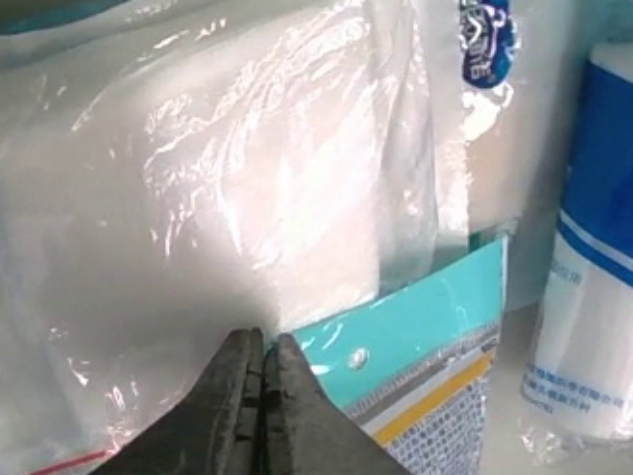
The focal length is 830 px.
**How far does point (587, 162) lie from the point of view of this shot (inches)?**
6.5 inches

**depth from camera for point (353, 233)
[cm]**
14.4 centimetres

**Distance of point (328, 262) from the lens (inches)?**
5.7 inches

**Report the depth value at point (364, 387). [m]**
0.156 metres

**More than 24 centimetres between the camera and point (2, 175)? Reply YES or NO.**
NO

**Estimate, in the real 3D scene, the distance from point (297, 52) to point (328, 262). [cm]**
3.6 centimetres

